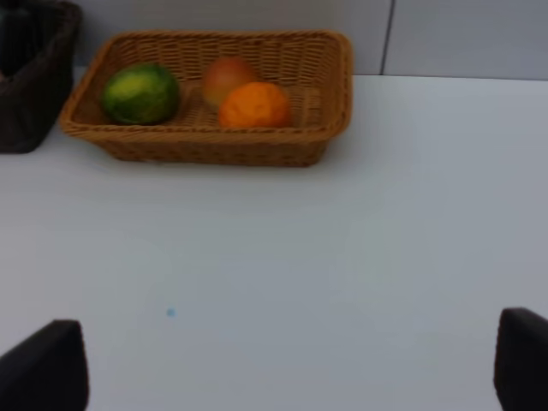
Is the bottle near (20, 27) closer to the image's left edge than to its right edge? yes
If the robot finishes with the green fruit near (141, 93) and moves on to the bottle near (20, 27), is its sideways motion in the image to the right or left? left
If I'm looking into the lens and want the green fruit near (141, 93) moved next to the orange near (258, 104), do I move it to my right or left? left
